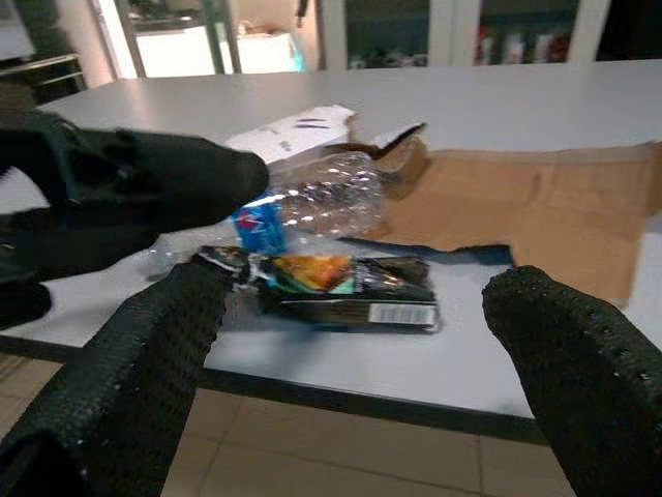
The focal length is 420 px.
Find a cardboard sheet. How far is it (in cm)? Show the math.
Location: (569, 211)
Edges: (427, 169), (645, 225)
Size in pixels = sqrt((645 - 427)^2 + (225 - 169)^2) = 225 px
Actual size ≈ 14.8 cm
Depth = focal length * actual size / size in pixels = 420 * 14.8 / 225 = 27.6 cm
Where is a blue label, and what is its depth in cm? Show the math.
Location: (259, 225)
Edges: (240, 238), (280, 220)
Size in pixels = sqrt((280 - 240)^2 + (238 - 220)^2) = 44 px
Actual size ≈ 2.4 cm
Depth = focal length * actual size / size in pixels = 420 * 2.4 / 44 = 22.9 cm
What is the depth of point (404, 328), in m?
0.199
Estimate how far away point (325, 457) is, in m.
0.834
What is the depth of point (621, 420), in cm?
6.0
